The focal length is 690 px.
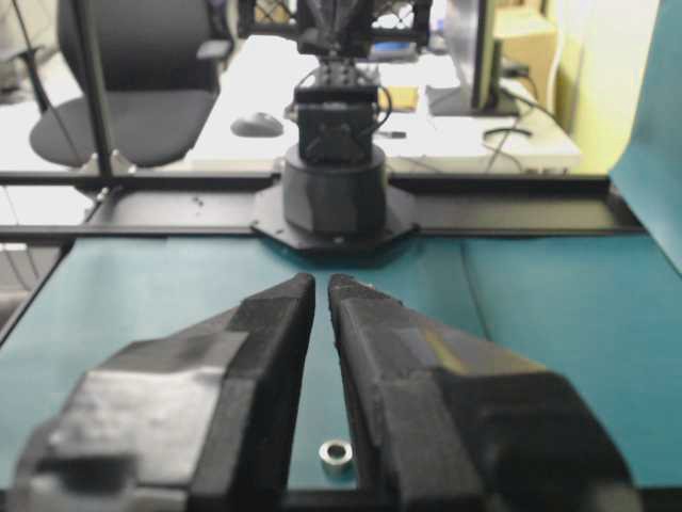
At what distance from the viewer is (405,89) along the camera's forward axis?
1.20 metres

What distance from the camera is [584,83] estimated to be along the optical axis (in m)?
1.76

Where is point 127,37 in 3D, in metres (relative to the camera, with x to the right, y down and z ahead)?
(-0.548, -0.597, 1.813)

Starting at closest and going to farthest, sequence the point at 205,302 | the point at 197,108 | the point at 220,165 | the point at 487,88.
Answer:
the point at 205,302
the point at 220,165
the point at 487,88
the point at 197,108

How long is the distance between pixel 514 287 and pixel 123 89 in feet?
5.17

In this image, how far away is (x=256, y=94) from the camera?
1.20m

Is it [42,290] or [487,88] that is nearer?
[42,290]

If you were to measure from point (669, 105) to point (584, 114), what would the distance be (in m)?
1.28

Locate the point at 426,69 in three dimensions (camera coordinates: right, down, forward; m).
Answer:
(0.181, -0.393, 1.387)

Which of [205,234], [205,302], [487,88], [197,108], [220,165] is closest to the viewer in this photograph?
[205,302]

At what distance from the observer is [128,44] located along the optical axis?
1821mm

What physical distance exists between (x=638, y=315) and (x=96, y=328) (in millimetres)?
414

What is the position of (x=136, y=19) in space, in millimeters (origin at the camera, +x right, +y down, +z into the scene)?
(-519, -640, 1798)

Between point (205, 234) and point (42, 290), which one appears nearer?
point (42, 290)

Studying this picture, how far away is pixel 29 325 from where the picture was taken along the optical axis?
20.49 inches

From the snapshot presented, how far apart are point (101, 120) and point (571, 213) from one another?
46.6 cm

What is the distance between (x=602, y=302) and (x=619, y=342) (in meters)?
0.05

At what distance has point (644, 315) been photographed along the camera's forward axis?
0.53 m

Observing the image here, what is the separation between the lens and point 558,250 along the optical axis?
61.6cm

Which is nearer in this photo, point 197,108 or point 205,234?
point 205,234

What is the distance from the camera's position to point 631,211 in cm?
68.3

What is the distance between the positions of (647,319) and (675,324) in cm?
2.0

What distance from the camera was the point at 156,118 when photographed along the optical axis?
5.624ft
